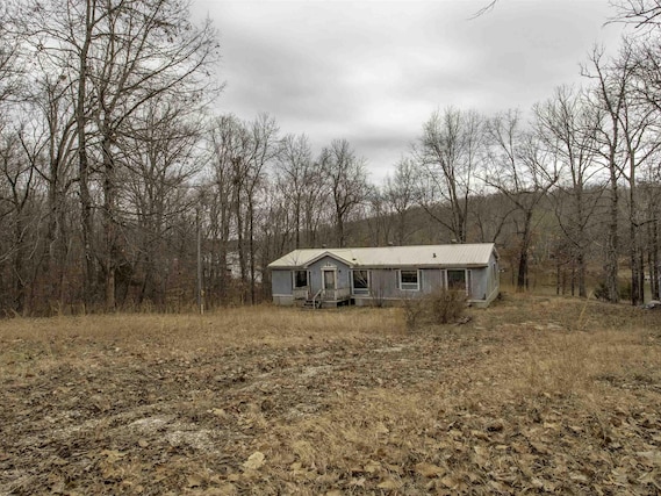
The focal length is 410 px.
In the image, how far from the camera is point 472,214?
38.8 metres

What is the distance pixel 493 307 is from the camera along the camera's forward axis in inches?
823

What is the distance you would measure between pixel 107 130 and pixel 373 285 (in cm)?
1534

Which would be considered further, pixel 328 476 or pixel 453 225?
pixel 453 225

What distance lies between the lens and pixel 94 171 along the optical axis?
545 inches

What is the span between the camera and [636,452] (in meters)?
3.34

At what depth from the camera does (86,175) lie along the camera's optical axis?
1537 centimetres

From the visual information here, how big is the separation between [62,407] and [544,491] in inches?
209

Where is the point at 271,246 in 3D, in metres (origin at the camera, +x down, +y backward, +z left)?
(-0.09, -35.73, 5.11)

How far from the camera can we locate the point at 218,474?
11.0 ft

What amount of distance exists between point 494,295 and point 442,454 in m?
22.2

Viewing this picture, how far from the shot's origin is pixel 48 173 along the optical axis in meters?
22.4

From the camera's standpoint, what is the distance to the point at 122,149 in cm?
1381

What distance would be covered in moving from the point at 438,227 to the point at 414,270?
23.8 m

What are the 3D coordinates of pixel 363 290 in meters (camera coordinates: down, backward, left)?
(2.58, -24.42, -1.98)

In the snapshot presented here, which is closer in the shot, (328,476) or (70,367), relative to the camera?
(328,476)

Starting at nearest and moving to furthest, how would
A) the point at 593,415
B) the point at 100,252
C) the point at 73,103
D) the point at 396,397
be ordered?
the point at 593,415 < the point at 396,397 < the point at 73,103 < the point at 100,252

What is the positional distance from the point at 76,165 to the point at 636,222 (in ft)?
90.4

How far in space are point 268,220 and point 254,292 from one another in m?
7.28

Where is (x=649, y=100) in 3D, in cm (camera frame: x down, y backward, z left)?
(-234, -629, -508)

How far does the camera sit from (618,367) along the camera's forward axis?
6338 millimetres

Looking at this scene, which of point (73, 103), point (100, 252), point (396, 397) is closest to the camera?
point (396, 397)
